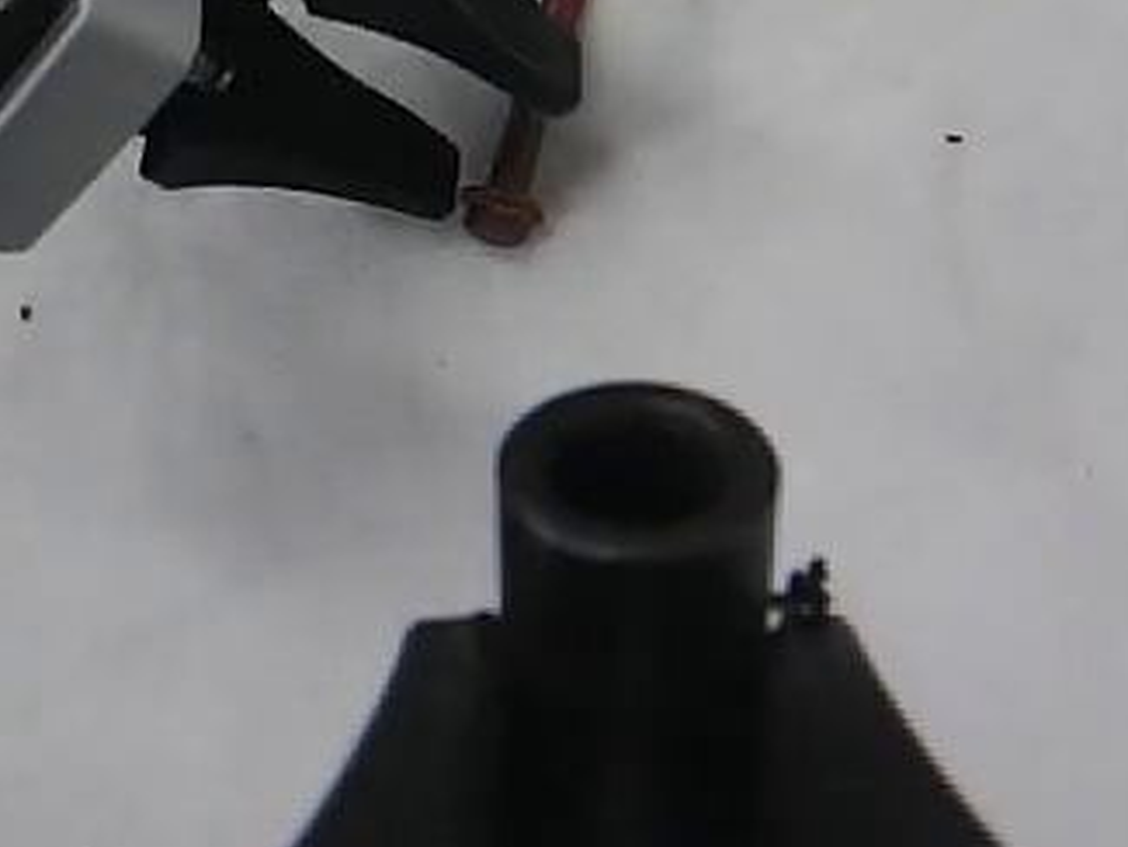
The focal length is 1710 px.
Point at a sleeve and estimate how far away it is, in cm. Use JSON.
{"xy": [640, 571], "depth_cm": 9.7}
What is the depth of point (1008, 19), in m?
0.411
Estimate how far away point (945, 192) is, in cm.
40.2
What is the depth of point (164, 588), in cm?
41.6
